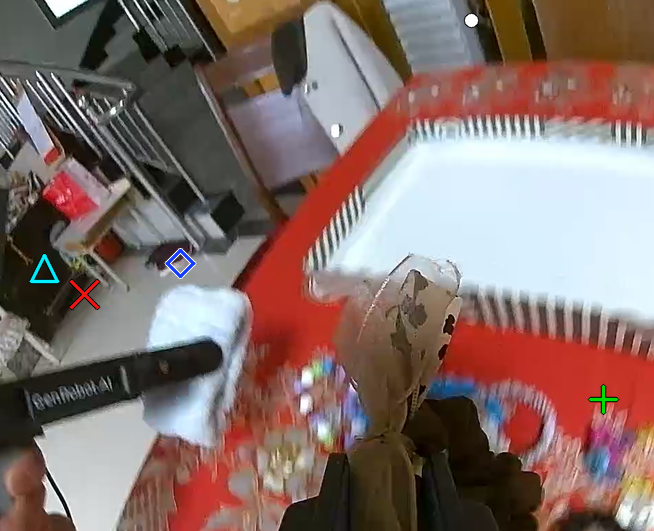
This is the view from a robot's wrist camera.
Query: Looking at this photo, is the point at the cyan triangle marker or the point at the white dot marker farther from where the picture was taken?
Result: point at the cyan triangle marker
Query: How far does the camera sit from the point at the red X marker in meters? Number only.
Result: 2.95
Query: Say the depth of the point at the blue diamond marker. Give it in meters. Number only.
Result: 2.34
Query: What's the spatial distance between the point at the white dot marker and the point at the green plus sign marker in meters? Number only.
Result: 1.22
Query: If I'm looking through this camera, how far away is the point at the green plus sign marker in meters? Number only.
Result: 0.20
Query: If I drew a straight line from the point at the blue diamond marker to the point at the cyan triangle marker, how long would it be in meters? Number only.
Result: 1.41
